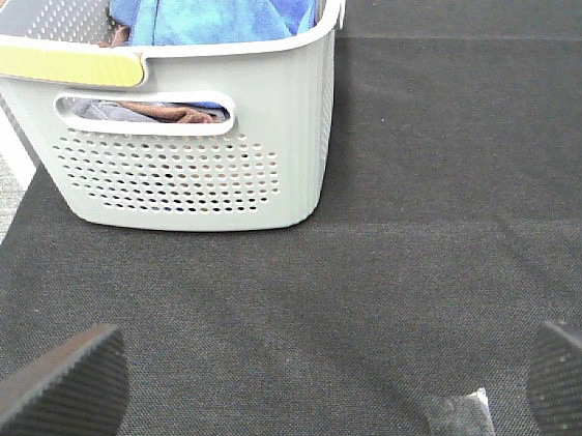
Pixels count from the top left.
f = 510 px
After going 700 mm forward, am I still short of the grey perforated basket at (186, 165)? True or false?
false
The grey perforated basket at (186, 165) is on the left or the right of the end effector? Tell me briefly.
Left, judging by the image.
